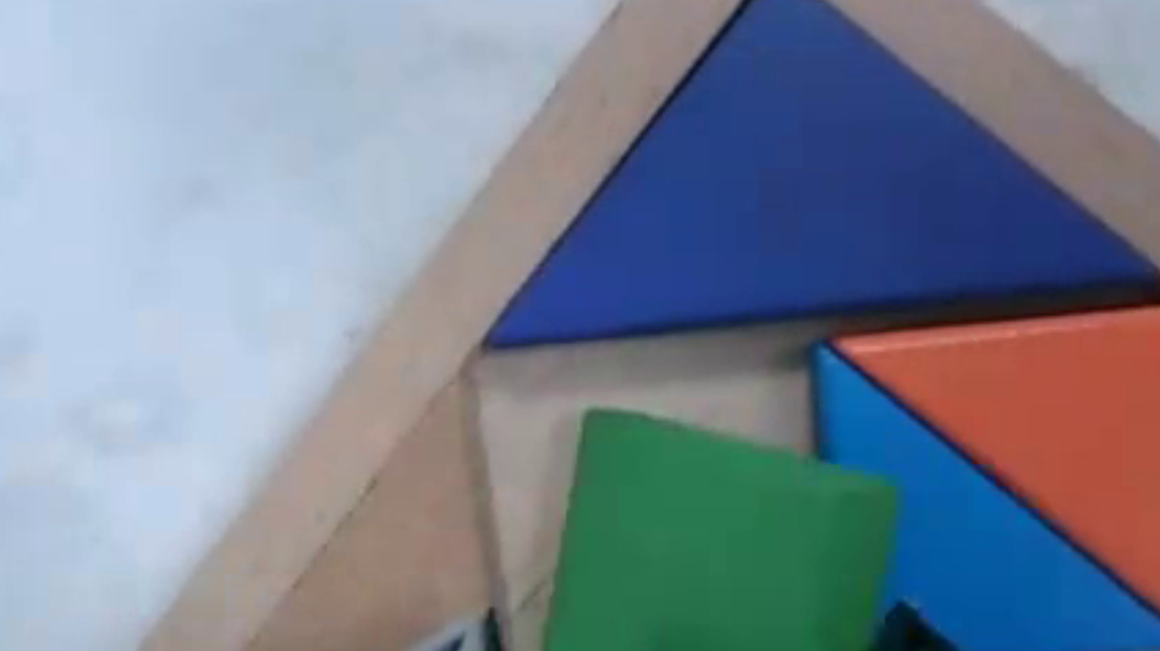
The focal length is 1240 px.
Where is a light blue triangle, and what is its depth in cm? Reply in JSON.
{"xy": [996, 578], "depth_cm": 12.2}
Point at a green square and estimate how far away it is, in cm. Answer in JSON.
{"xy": [721, 558], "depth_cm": 11.7}
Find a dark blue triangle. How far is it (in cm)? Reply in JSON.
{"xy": [806, 179], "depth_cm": 12.2}
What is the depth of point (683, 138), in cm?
12.3
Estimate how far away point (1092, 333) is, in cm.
11.9
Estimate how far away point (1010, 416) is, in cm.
12.0
